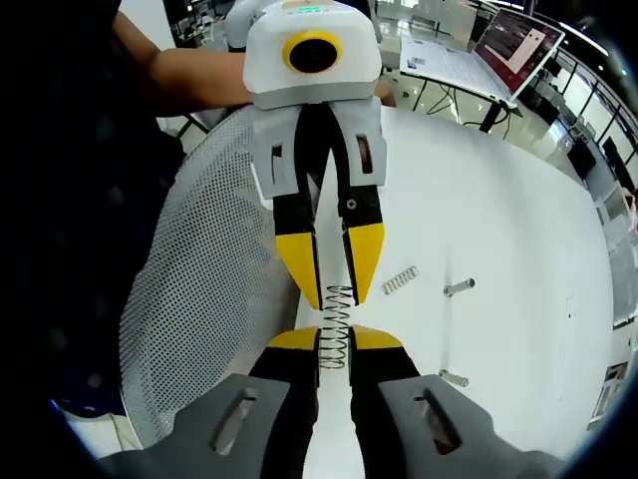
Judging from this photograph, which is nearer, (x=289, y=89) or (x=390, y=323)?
(x=289, y=89)

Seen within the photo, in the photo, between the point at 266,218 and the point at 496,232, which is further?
the point at 496,232

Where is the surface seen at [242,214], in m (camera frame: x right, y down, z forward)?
(-0.096, -0.025, 0.225)

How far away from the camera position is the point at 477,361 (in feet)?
0.68

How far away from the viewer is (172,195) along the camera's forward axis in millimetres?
148

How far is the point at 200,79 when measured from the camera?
154 millimetres

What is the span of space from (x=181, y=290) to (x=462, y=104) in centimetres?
283.8

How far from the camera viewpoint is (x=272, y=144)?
11.6 centimetres

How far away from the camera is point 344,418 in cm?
19.0

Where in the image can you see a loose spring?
(399, 279)

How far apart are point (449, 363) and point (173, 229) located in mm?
353

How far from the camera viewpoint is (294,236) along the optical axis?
0.384 feet

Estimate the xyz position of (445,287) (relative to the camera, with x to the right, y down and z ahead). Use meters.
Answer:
(0.164, 0.072, 0.258)

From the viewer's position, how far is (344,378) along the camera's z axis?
0.706ft

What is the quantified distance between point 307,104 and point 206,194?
0.13m

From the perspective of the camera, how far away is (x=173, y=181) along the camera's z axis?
0.15 m

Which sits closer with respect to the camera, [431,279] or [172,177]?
[172,177]

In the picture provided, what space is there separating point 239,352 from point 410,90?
259.8 cm
